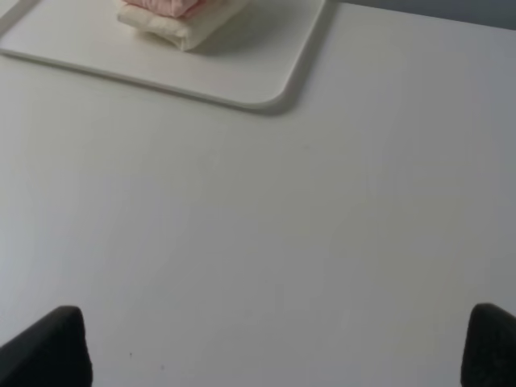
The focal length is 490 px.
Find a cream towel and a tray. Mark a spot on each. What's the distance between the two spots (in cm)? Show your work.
Cream towel: pixel (189, 23), depth: about 54.5 cm
Tray: pixel (242, 73), depth: about 54.8 cm
Offset in the image plane: about 7.9 cm
Depth offset = 54.8 - 54.5 = 0.3 cm
Distance = sqrt(offset in the image plane^2 + depth offset^2) = sqrt(7.9^2 + 0.3^2) = 7.9 cm
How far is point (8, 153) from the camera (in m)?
0.479
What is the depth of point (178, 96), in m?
0.525
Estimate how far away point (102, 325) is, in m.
0.381
